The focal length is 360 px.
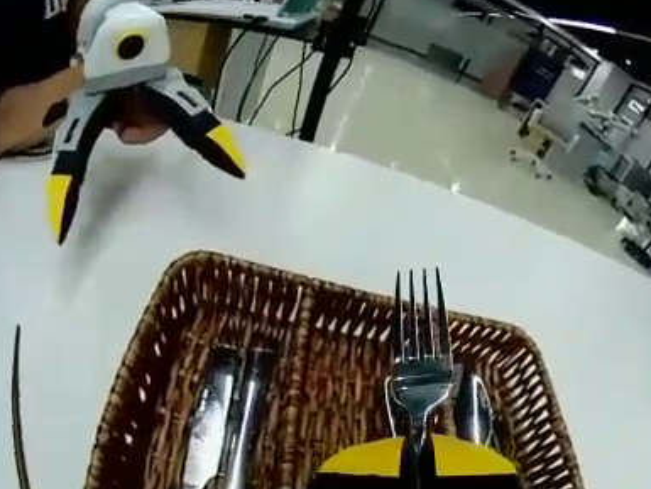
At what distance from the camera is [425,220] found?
0.415 m

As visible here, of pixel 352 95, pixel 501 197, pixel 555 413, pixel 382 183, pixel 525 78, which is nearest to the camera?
pixel 555 413

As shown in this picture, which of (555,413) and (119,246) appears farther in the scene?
(119,246)

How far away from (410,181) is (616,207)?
4.798 metres

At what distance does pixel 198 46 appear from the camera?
159.3cm

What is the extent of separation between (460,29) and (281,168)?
18.941 ft

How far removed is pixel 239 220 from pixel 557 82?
6191 millimetres

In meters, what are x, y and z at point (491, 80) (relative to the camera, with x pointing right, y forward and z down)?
(2.503, 4.928, -2.747)

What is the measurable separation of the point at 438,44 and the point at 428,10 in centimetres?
61.1

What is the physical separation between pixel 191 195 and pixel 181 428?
0.760 ft

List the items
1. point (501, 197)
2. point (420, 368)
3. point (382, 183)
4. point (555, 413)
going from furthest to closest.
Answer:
1. point (501, 197)
2. point (382, 183)
3. point (555, 413)
4. point (420, 368)

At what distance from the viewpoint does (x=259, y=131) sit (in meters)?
0.490

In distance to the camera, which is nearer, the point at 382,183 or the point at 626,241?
the point at 382,183

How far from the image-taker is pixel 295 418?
0.151 meters

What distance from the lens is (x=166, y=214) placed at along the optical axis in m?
0.311

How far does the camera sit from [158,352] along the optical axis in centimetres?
18.4

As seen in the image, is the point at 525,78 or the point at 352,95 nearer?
the point at 352,95

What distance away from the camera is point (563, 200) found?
10.327 feet

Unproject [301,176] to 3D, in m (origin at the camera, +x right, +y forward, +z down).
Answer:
(-0.030, 0.419, -0.079)

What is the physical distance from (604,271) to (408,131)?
2.907 meters

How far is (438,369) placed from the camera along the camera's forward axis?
0.124 m

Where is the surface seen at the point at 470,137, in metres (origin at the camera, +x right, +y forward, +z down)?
(1.539, 3.593, -1.210)

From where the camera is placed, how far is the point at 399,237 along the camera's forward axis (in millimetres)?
373
